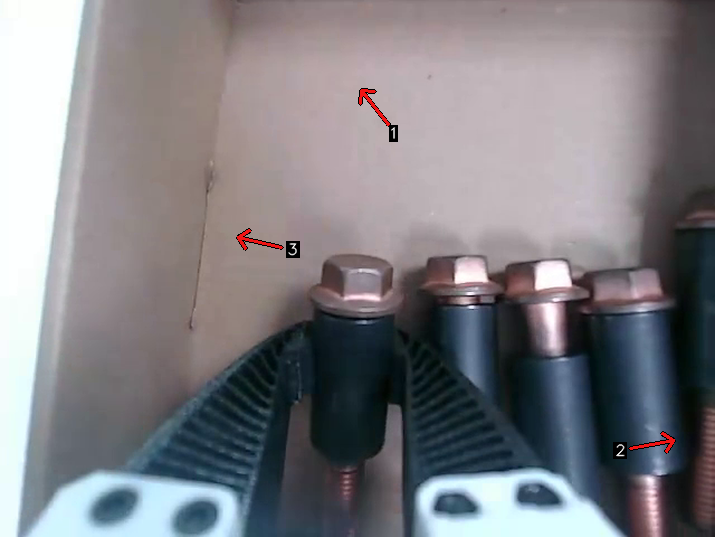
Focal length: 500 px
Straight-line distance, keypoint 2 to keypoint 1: 0.129 metres.
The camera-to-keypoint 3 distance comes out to 0.161 metres.
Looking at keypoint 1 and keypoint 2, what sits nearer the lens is keypoint 2.
